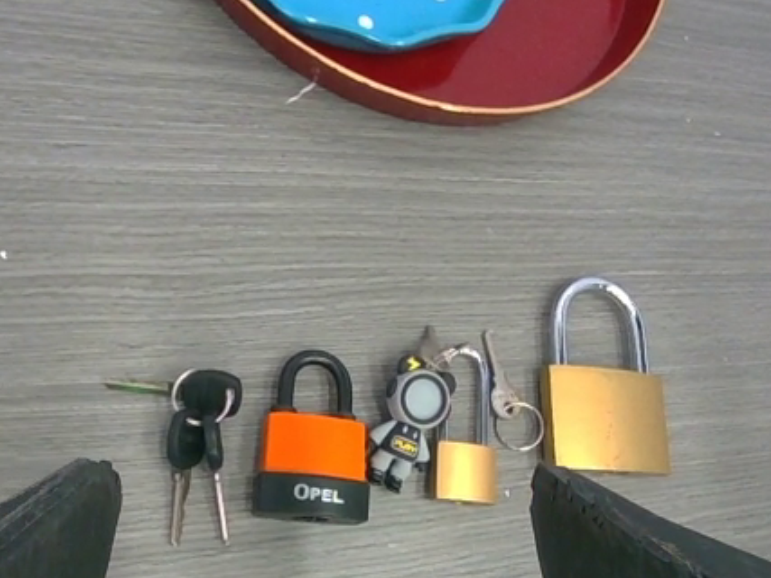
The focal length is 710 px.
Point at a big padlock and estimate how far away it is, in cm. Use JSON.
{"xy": [605, 425], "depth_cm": 33.4}
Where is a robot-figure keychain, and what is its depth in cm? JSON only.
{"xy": [418, 392], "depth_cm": 30.4}
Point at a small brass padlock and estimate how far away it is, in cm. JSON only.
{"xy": [466, 465], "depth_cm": 31.1}
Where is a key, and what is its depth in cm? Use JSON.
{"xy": [185, 438], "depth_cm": 27.3}
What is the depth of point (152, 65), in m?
0.32
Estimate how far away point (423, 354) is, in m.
0.33
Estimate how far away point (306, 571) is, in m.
0.29
